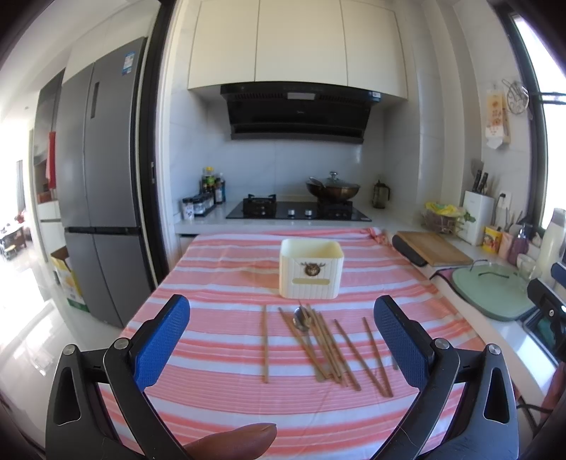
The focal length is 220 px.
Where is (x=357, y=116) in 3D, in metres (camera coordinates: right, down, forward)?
(0.472, -0.728, 1.154)

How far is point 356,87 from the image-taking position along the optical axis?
0.93 metres

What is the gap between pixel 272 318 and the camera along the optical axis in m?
0.48

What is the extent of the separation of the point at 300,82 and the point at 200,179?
2.769 feet

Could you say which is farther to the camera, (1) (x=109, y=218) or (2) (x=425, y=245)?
(1) (x=109, y=218)

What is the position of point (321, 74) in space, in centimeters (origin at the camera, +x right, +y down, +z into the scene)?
(21.3, -83.7, 90.8)

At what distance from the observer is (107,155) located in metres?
0.80

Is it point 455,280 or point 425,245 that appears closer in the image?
point 455,280

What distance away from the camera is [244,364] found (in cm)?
35.0

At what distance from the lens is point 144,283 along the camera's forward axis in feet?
3.35

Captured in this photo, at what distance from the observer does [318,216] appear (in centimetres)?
112.4

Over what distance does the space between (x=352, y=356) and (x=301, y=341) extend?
0.366ft

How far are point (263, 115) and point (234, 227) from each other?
2.382 ft

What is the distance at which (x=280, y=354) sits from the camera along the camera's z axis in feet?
1.25

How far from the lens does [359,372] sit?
0.33 m

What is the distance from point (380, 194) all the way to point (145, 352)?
151.7cm

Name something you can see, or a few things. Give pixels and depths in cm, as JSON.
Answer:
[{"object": "single stick", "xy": [265, 344], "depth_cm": 40.3}, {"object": "chopsticks", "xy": [328, 344], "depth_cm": 39.7}, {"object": "cream utensil holder", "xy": [310, 268], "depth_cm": 52.0}]

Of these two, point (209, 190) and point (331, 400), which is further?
point (209, 190)
